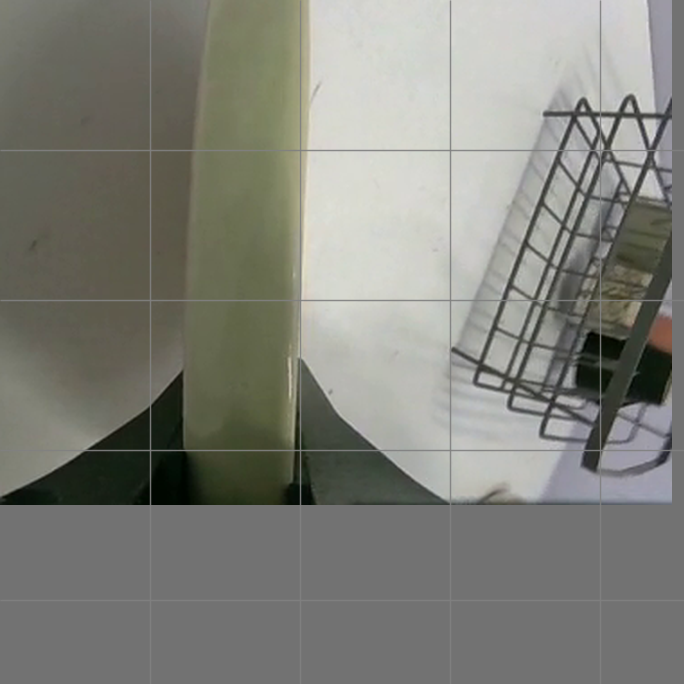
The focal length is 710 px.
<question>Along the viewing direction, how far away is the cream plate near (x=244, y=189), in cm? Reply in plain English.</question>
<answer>Somewhere near 9.3 cm.</answer>
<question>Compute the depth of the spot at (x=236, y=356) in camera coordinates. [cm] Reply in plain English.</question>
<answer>About 8.9 cm from the camera.</answer>
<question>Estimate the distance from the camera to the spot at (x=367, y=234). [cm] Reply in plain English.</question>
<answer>It's 35.8 cm away.</answer>
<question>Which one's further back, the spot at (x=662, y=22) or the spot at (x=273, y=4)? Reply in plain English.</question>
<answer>The spot at (x=662, y=22) is further.</answer>
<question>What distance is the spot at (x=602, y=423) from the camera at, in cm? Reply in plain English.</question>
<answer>About 41.7 cm.</answer>
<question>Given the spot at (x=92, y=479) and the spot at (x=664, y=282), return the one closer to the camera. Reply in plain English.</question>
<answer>the spot at (x=92, y=479)</answer>
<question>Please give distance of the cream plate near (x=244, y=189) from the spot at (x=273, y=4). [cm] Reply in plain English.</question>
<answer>It comes to 2.9 cm.</answer>
